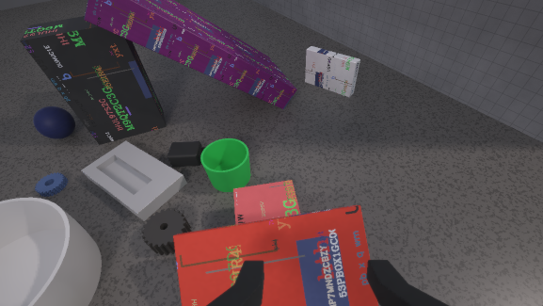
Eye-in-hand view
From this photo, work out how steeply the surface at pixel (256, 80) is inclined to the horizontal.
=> 90°
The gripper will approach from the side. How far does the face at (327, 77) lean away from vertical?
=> 0°
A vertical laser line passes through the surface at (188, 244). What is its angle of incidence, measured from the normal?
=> 36°
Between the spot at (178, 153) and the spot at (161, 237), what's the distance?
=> 9.8 cm
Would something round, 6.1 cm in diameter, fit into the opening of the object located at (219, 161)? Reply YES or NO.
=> NO
